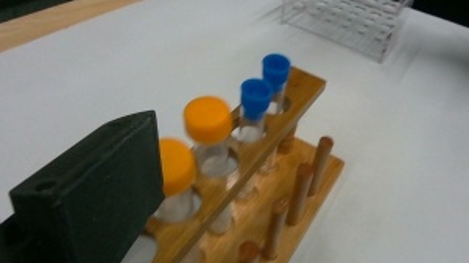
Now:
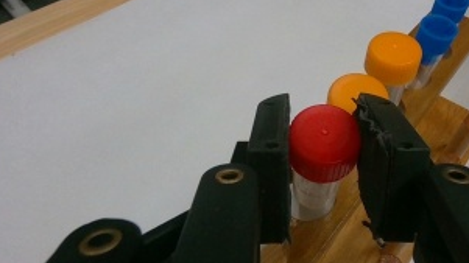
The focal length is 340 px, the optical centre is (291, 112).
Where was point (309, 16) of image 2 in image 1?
[193, 68]
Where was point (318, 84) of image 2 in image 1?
hidden
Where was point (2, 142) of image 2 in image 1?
out of view
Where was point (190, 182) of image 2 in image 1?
hidden
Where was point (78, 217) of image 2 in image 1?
out of view
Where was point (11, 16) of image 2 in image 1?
out of view
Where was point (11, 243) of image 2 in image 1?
out of view
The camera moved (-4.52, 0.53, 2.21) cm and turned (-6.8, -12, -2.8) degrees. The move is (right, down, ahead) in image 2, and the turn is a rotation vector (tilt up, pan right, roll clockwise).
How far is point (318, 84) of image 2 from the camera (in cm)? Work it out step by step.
Same point in image 1: hidden, so can't triangulate
Estimated depth ≈ 29.5 cm
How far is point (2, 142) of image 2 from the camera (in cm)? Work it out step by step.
Same point in image 1: out of view, so can't triangulate
Estimated depth ≈ 25.0 cm
